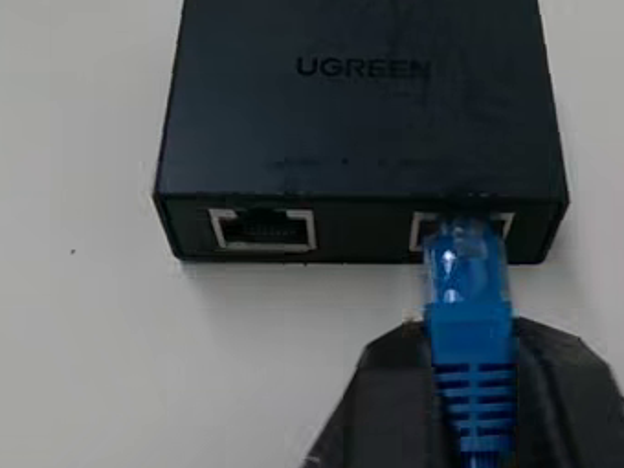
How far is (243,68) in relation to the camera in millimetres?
112

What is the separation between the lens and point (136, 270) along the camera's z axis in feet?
0.38

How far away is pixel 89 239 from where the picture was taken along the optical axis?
0.386 ft

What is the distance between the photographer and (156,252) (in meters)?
0.12

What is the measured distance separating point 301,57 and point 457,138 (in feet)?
0.09

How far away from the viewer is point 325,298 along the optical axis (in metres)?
0.11

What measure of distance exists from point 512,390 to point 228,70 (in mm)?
62

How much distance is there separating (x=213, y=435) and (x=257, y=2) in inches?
2.63

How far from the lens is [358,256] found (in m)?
0.11

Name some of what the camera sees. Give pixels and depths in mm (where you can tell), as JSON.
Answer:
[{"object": "small black box", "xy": [360, 94], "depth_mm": 109}, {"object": "blue Ethernet cable", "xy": [467, 270]}]

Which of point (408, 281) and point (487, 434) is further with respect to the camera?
point (408, 281)

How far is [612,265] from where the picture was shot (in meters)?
0.11

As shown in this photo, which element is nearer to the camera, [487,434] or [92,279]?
[487,434]

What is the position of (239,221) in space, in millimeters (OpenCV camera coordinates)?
(-10, -2, 106)

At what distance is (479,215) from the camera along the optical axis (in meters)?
0.10

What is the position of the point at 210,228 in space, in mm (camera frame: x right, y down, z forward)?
(-15, -1, 108)

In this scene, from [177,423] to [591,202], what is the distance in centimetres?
7.4
